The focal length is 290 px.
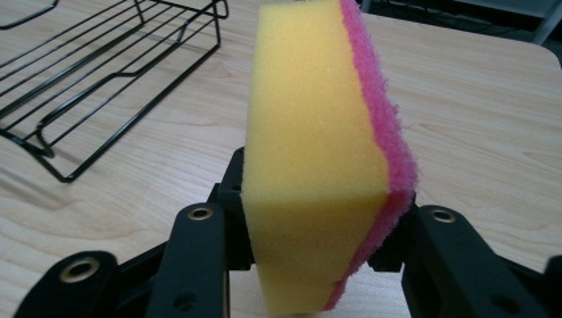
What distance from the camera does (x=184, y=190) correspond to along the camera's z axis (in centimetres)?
19.6

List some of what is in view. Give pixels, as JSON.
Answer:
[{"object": "rack", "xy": [100, 73]}, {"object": "sponge", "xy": [318, 164]}]

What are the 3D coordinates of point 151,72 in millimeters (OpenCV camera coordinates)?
(-124, -85, 278)

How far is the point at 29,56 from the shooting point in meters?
0.296

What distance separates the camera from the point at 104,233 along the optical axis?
0.579 feet

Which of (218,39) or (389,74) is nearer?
(389,74)

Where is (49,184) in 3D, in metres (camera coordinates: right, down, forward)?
(-0.160, 0.017, 0.198)

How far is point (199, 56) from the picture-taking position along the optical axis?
294 millimetres

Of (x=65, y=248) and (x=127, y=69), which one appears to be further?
(x=127, y=69)

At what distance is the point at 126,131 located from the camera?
22.8cm

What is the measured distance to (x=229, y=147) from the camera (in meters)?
0.220

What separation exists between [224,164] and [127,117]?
3.96 inches

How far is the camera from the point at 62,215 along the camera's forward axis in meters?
0.184

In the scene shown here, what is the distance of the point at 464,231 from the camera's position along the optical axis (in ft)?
0.222

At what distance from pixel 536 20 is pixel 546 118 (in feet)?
6.383

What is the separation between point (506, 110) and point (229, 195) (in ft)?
0.901

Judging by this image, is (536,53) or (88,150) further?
(536,53)

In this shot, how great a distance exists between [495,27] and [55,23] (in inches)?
84.88
